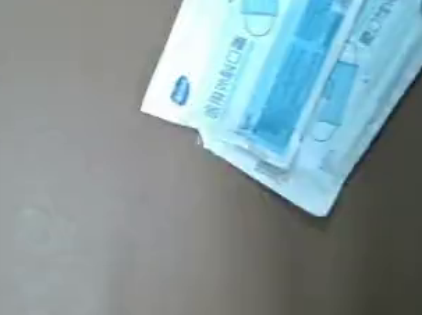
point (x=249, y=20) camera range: 490 millimeters
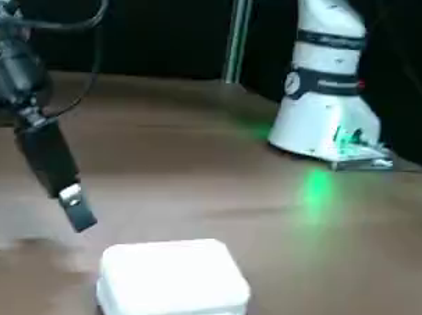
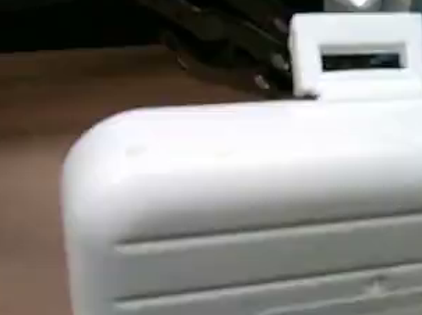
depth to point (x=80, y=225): 78 millimeters
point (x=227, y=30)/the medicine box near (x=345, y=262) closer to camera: The medicine box near (x=345, y=262)
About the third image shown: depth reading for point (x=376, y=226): 87 millimeters
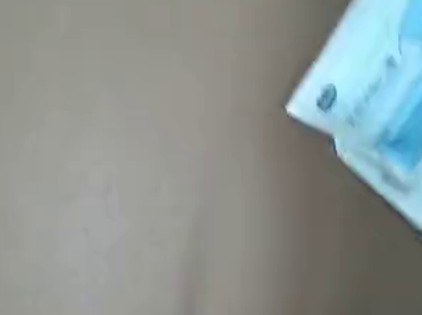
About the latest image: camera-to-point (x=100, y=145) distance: 560 millimeters
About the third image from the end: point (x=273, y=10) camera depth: 1466 millimeters
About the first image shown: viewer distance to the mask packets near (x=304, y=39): 491 millimeters
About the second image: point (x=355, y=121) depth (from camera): 942 millimeters
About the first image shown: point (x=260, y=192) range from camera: 528 millimeters
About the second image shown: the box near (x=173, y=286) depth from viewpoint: 400 millimeters
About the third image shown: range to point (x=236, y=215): 78 millimeters
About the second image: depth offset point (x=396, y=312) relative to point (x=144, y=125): -529 millimeters
